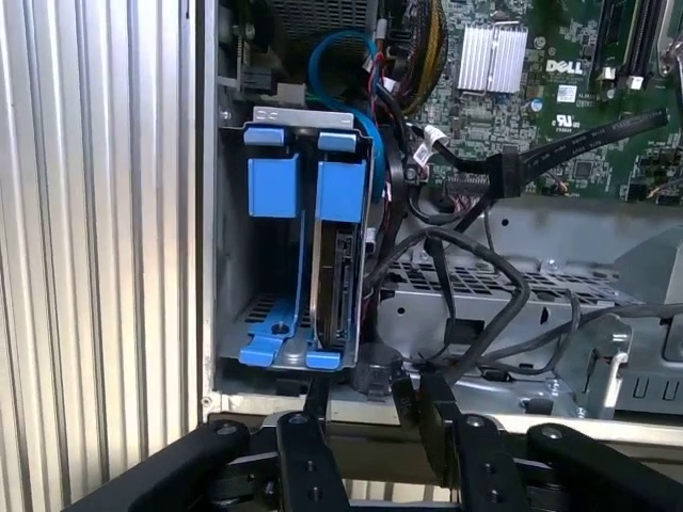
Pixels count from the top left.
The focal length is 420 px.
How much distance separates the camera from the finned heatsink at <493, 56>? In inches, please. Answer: 11.5
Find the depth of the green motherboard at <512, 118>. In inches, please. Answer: 12.2
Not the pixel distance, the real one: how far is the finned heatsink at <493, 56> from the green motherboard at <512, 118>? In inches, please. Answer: 1.8
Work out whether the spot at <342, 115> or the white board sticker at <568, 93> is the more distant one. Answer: white board sticker at <568, 93>
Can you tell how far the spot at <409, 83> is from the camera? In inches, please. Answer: 9.7
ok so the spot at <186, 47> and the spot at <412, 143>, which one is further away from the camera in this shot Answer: spot at <186, 47>
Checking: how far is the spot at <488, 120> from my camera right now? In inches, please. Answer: 12.2
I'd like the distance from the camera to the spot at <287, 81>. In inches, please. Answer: 9.5
